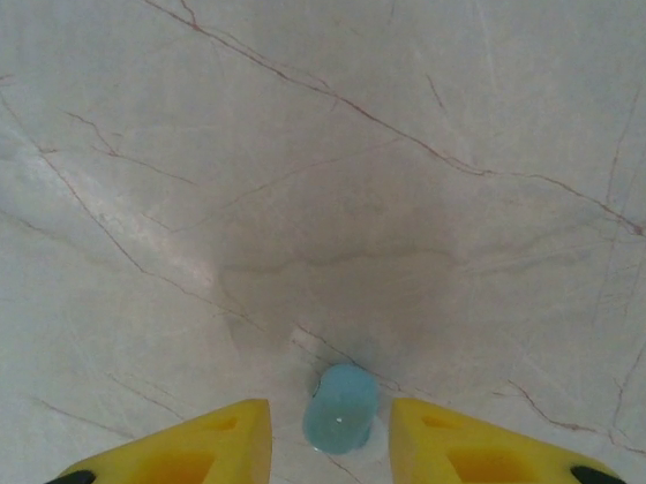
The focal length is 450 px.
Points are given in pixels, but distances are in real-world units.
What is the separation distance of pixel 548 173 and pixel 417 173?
0.026 metres

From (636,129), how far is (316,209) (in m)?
0.063

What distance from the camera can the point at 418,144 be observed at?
0.088 metres

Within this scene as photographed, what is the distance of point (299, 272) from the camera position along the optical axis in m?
0.098

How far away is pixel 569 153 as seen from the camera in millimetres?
88

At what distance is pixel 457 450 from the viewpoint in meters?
0.069

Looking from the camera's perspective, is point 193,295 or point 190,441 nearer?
point 190,441

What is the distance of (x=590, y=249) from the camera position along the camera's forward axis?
0.096m

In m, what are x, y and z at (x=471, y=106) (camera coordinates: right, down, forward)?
(0.028, -0.025, 0.085)

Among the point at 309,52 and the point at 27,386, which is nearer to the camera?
the point at 309,52

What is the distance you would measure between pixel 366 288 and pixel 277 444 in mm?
51

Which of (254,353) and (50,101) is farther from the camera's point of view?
(254,353)

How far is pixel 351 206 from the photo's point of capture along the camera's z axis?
0.303 feet

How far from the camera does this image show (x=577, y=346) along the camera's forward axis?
105mm

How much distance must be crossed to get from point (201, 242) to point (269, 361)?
1.31 inches

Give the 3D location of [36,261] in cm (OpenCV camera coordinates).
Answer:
(-6.3, 0.4, 9.8)

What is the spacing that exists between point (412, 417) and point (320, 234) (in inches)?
1.57

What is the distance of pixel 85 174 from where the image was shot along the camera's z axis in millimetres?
91

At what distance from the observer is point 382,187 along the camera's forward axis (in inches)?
3.58

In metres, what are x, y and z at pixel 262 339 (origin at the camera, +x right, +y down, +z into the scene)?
(-0.014, 0.023, 0.105)

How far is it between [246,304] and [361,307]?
0.026 meters
